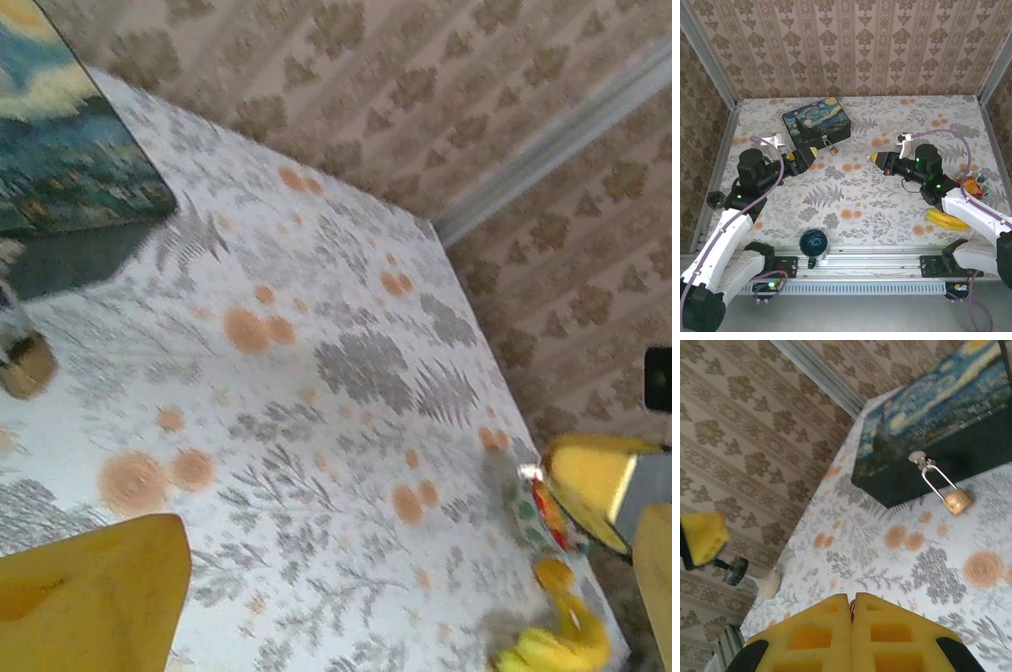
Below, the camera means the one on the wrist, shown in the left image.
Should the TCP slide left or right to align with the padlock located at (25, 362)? Left
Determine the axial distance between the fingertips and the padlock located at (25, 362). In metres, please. 0.191 metres
